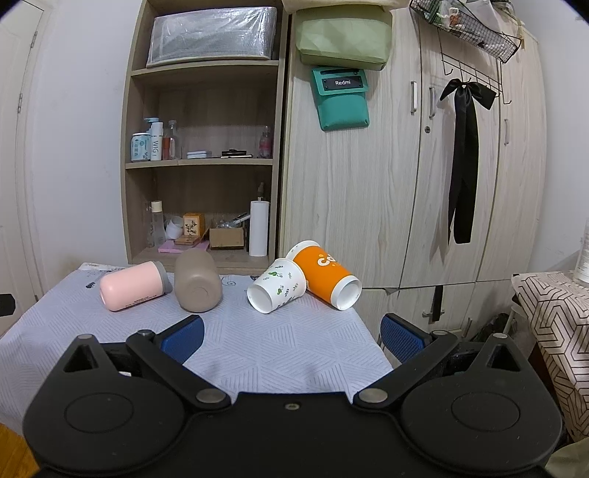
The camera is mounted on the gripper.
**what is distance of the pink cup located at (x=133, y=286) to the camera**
38.2 cm.

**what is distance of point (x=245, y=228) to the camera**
93.0 cm.

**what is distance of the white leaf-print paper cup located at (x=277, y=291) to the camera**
41.1 cm.

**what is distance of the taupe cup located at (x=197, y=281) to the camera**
38.2 cm.

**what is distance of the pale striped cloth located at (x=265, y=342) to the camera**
35.4 cm.

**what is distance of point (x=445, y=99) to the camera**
64.2 cm.

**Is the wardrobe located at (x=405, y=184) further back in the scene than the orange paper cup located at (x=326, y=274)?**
Yes.

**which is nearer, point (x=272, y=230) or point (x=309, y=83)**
Point (x=309, y=83).

